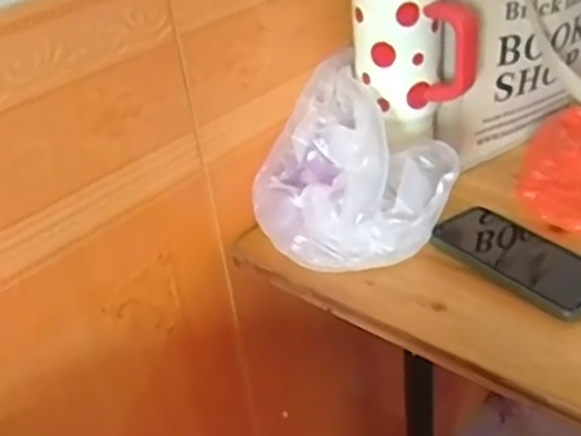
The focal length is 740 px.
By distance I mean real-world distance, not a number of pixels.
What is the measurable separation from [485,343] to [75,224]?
342 millimetres

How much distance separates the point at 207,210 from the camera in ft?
2.323

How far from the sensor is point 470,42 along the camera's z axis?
0.689m

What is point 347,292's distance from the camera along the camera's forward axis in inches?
25.87

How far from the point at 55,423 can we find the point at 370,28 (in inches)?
18.11

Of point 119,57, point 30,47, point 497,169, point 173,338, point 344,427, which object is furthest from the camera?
point 344,427

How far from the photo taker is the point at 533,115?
2.725ft

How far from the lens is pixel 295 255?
2.267 ft

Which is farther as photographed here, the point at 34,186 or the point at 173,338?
the point at 173,338

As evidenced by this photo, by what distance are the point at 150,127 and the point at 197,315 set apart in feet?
0.667

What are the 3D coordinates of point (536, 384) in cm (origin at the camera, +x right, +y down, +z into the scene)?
(18.4, 12.4, 54.0)

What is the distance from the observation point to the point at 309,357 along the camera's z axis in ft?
3.133

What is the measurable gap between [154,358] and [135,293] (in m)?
0.085

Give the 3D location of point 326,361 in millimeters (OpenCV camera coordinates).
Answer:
(48, 190, 972)

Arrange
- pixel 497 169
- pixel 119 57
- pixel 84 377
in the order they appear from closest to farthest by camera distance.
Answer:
pixel 119 57
pixel 84 377
pixel 497 169

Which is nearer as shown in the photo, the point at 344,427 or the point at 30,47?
the point at 30,47

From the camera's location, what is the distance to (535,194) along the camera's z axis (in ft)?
2.347

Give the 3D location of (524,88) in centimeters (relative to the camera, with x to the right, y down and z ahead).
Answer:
(25.7, -14.2, 80.8)

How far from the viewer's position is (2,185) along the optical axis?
55.6 centimetres

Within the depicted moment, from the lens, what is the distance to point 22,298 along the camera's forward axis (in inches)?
23.09

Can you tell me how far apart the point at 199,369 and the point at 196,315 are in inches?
2.62

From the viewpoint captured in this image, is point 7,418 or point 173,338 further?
point 173,338

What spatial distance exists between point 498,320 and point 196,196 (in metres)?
0.294
